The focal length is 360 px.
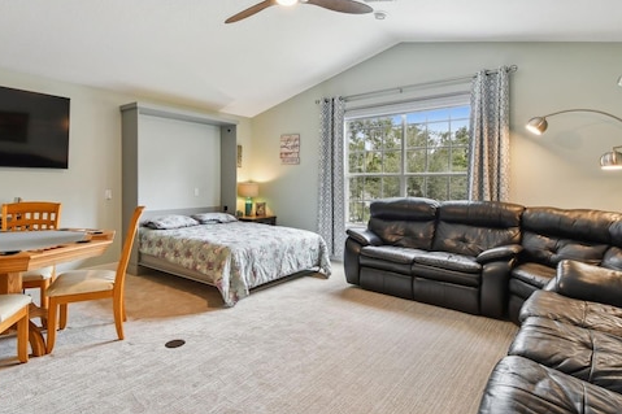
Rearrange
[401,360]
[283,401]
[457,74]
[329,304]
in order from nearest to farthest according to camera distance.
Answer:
[283,401], [401,360], [329,304], [457,74]

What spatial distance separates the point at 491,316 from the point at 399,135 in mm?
2803

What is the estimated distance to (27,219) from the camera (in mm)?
3267

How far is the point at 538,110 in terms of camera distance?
408cm

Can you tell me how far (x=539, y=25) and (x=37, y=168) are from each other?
5.63 m

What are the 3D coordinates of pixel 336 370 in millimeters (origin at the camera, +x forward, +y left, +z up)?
(2430, -166, -1065)

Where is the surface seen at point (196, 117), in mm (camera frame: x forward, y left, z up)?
(5321, 1750, 1376)

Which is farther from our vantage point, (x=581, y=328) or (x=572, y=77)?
(x=572, y=77)

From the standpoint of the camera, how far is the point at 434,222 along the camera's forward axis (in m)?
4.31

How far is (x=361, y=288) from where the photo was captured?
4.18 m

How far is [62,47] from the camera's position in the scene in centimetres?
355

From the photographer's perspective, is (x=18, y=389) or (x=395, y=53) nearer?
(x=18, y=389)

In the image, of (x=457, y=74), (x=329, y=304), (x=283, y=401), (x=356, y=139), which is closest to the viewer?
(x=283, y=401)

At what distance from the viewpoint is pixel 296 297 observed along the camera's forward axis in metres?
3.83

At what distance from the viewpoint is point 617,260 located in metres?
3.01

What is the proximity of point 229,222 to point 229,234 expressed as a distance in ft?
3.33

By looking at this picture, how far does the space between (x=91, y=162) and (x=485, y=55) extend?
5151mm

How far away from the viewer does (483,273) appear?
11.1ft

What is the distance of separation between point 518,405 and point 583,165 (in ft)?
11.6

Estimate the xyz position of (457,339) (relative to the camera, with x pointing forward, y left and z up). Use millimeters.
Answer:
(2932, -1150, -1033)

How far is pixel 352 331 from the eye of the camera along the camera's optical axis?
3036 mm

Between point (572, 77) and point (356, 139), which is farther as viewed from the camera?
point (356, 139)

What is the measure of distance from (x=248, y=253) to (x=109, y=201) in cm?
235
